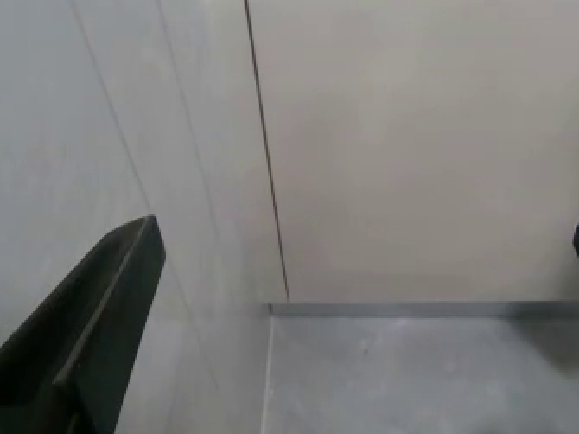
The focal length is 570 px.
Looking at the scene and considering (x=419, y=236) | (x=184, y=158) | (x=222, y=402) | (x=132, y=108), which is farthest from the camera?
(x=419, y=236)

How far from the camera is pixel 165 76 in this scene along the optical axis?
0.32 metres

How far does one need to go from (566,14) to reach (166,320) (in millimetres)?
359

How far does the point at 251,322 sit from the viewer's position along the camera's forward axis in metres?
0.62

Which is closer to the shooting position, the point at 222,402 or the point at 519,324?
the point at 222,402

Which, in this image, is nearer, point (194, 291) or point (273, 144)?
point (194, 291)

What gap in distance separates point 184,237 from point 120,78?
126 millimetres

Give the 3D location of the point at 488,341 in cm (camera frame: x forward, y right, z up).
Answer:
(76.5, 27.9, -17.4)

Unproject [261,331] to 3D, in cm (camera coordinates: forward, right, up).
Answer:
(70.0, -3.3, -14.2)

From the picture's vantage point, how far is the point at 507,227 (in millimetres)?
596

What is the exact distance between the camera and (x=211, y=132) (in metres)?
0.43

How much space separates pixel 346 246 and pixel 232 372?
0.629 feet

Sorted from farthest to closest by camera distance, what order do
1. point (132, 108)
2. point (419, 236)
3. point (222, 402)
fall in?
point (419, 236) > point (222, 402) > point (132, 108)

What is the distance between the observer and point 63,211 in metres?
0.20

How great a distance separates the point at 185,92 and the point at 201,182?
65mm

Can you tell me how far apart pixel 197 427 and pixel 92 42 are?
26.6 centimetres

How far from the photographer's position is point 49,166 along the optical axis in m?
0.20

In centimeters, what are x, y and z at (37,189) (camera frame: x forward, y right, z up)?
(18.8, -8.0, 0.9)

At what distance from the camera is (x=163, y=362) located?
0.32 meters

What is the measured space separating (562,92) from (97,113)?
0.39 m

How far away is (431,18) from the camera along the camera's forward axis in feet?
1.39

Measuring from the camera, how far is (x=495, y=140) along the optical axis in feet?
1.67

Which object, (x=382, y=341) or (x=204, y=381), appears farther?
(x=382, y=341)
